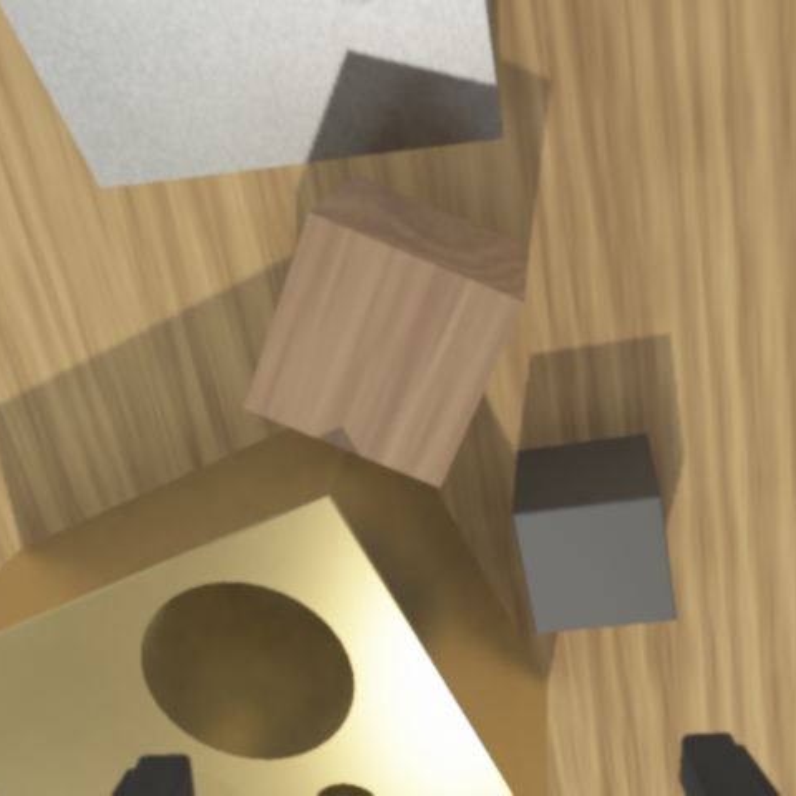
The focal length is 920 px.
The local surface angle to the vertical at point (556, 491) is 0°.
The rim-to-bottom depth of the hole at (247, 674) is 5.1 cm.
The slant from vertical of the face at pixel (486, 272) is 0°.
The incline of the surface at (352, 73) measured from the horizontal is 27°.
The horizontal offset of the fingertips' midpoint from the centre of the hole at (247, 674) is 6.9 cm.
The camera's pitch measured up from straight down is 25°.
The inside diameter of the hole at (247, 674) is 5.0 cm.
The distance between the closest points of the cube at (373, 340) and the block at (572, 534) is 1.9 cm.
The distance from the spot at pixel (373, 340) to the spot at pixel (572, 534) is 6.6 cm.
